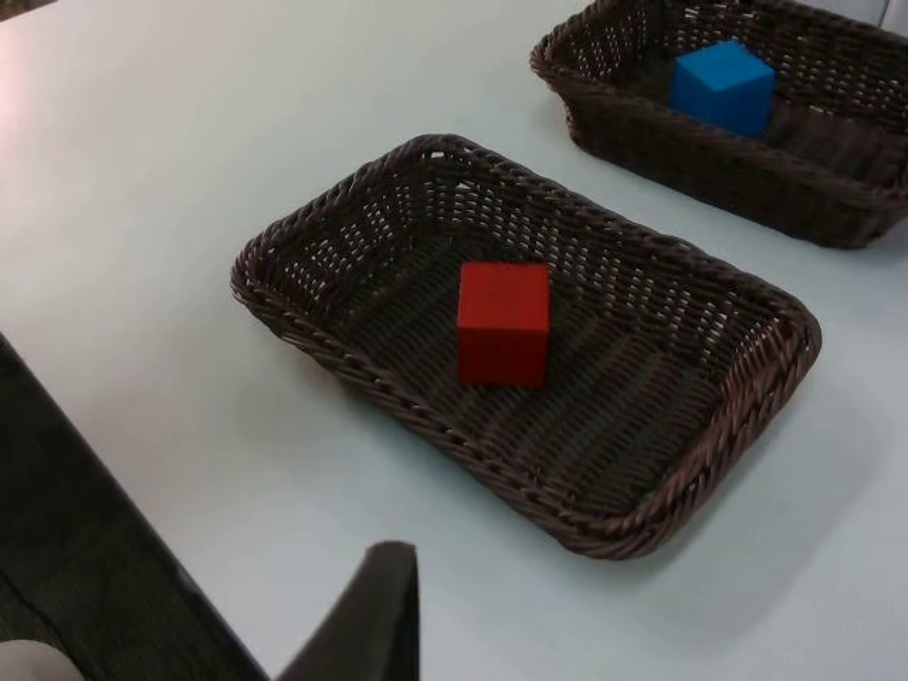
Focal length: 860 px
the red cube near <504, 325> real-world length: 2.7 in
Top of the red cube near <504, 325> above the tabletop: 2.4 in
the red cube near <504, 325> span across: 1.9 in
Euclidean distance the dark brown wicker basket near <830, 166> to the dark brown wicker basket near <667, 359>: 8.9 in
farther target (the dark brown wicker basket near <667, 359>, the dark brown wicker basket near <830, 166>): the dark brown wicker basket near <830, 166>
